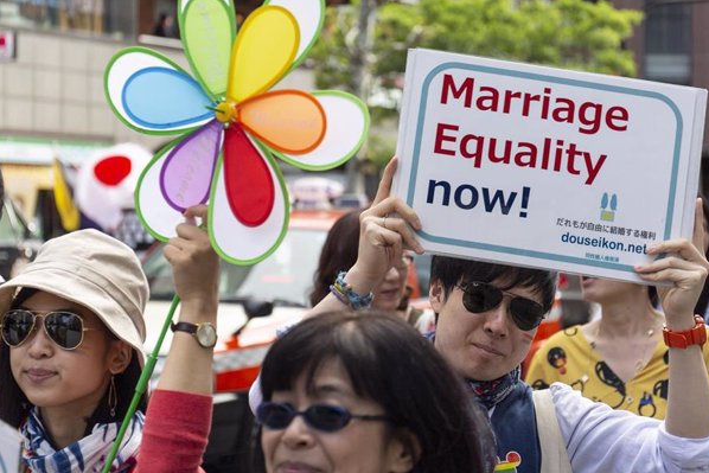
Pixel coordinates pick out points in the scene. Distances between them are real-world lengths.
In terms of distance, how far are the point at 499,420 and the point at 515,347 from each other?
0.16 m

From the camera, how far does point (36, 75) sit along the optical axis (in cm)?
3096

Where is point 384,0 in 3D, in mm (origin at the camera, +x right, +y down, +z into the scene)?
(815, -6360, 37583)

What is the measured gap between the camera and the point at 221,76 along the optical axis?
2.97 metres

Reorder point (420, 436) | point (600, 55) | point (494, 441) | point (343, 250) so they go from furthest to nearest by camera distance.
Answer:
1. point (600, 55)
2. point (343, 250)
3. point (494, 441)
4. point (420, 436)

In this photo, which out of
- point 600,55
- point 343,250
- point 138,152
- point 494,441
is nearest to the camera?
point 494,441

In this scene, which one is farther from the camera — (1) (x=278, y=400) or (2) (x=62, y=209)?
(2) (x=62, y=209)

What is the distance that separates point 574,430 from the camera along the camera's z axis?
3069 mm

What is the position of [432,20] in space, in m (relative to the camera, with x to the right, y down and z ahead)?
(2.00, -5.55, 35.84)

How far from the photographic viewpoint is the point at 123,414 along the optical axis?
123 inches

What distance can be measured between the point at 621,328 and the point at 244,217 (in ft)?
5.85

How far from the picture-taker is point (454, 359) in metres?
3.05

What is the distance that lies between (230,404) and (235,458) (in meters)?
0.28

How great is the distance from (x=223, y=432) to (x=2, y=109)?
24.5 m

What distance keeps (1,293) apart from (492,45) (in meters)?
34.3

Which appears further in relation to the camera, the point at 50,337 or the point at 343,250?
the point at 343,250

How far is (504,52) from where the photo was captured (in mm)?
37156

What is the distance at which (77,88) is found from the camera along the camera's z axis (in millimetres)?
31961

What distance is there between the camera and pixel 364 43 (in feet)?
95.4

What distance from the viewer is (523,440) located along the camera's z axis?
119 inches

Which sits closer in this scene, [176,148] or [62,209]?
[176,148]

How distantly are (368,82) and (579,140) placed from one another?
29.6 meters

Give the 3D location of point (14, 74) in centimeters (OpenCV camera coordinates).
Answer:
(-742, -355, 3044)
